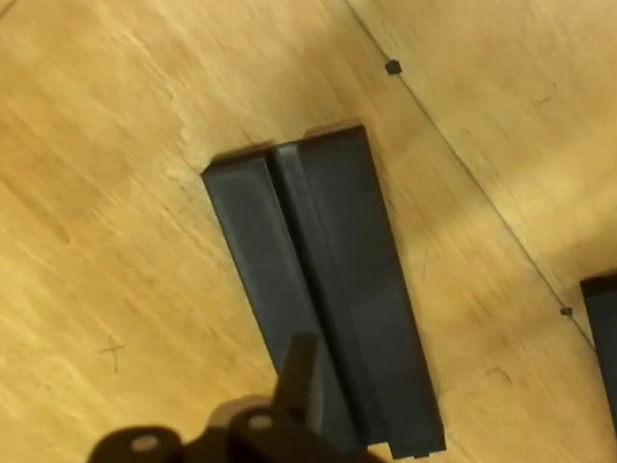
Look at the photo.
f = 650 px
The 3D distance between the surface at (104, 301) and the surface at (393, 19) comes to 170 millimeters.
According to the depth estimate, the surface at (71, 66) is 254 millimeters from the camera.
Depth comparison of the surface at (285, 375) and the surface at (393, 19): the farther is the surface at (393, 19).
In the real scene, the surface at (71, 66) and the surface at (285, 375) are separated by 172 millimeters, point to point.
